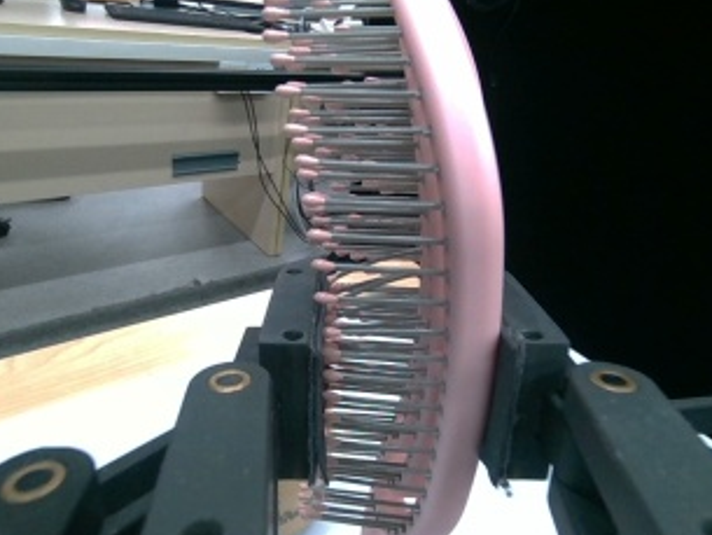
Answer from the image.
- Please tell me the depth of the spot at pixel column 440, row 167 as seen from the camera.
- 3.0 inches
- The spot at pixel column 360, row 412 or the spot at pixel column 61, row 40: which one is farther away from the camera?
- the spot at pixel column 61, row 40
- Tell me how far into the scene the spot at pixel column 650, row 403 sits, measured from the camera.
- 2.7 inches
